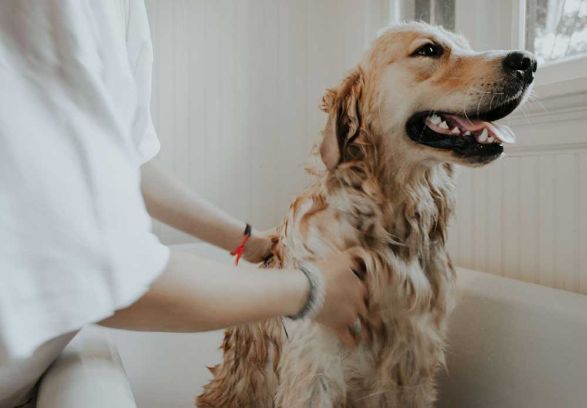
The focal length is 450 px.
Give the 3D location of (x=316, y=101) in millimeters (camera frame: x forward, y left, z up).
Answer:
(1950, -101, 447)

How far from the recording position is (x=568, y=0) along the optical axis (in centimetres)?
111

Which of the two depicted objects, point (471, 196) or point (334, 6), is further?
point (334, 6)

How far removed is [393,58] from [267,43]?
1448 mm

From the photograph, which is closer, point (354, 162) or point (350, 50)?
point (354, 162)

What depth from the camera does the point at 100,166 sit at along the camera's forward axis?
345 mm

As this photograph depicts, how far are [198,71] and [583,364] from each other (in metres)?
1.78

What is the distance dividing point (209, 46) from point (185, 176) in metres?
0.60

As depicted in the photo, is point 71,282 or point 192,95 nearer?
point 71,282

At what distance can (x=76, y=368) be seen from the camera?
0.54 m

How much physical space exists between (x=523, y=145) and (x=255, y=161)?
1249mm

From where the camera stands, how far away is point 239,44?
6.73 feet

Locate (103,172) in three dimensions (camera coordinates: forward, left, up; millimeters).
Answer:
(346, 148, 25)

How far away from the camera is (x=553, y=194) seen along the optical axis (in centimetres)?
103

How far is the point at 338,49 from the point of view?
1.78m

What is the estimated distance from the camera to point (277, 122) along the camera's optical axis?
2.09m

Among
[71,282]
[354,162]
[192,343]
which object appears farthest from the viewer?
[192,343]

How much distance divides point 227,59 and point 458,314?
1544mm

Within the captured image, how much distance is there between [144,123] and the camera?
74 cm

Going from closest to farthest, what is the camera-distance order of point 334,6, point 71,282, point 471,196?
point 71,282, point 471,196, point 334,6

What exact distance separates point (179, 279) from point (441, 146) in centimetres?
44

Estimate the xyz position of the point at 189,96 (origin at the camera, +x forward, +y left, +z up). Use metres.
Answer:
(2.00, 0.47, 0.48)

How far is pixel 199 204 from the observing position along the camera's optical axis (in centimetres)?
96
